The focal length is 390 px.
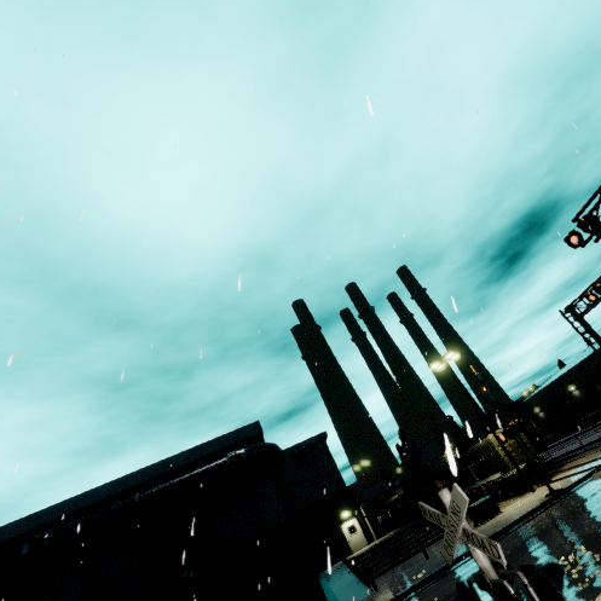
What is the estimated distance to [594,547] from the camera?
9349 mm

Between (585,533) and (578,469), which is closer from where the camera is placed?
(585,533)

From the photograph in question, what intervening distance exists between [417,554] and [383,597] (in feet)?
29.0

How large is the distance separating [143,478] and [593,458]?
86.9 feet

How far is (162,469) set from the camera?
2130cm

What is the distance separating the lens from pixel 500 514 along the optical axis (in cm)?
2069

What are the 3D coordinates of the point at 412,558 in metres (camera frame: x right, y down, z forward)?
(7.23, 16.51, 23.03)

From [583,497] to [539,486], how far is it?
831 cm

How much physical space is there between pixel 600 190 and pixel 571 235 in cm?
173

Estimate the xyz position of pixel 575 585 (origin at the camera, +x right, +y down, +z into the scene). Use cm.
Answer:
(625, 651, 784)

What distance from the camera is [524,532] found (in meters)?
14.9

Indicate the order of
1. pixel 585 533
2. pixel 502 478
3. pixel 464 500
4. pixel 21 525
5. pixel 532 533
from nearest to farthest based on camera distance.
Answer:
pixel 464 500 < pixel 585 533 < pixel 532 533 < pixel 21 525 < pixel 502 478

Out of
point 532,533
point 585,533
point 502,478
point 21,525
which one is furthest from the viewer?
point 502,478

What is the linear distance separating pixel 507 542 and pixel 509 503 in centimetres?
1085

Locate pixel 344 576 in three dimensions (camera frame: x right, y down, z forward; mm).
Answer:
(2847, 17670, 23340)

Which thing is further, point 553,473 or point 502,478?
point 502,478

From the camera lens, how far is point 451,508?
2824mm

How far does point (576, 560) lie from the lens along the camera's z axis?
9.17 meters

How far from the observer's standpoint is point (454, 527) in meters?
2.88

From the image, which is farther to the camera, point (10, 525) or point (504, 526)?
point (10, 525)

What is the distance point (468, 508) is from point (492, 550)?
23.7 meters

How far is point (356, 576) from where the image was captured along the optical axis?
71.5 feet

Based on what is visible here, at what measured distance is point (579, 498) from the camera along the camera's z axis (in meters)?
15.3
